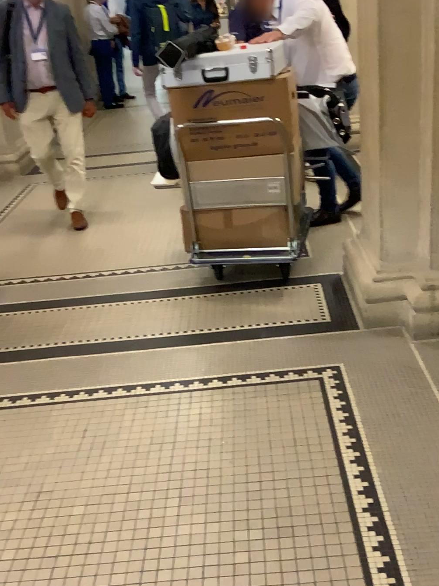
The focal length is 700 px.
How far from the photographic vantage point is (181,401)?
9.33ft

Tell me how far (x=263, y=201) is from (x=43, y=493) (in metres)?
1.88

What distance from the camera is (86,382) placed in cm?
307

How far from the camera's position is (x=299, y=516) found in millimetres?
2136

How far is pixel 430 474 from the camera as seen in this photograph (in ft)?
7.36

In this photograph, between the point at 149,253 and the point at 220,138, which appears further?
the point at 149,253

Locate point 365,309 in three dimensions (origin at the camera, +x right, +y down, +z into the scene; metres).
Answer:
(0.70, 0.08, 3.33)

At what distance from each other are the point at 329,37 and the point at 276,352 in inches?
71.3

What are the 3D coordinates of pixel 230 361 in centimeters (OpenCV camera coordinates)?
(5, 31, 311)

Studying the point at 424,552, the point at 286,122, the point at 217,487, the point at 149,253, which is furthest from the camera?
the point at 149,253

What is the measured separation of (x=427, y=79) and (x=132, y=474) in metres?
1.90

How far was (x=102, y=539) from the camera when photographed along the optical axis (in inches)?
84.2

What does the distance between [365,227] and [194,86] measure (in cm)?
109

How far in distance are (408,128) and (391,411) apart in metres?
1.18

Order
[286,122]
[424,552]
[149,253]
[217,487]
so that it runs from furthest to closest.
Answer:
[149,253] → [286,122] → [217,487] → [424,552]

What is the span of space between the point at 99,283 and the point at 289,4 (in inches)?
74.7

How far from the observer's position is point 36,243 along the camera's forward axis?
495 cm

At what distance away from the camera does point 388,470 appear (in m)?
2.28

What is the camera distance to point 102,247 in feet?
15.6

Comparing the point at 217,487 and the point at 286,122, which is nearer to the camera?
the point at 217,487

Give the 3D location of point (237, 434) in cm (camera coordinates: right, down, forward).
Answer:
(7, 53, 258)

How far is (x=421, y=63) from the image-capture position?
279 cm
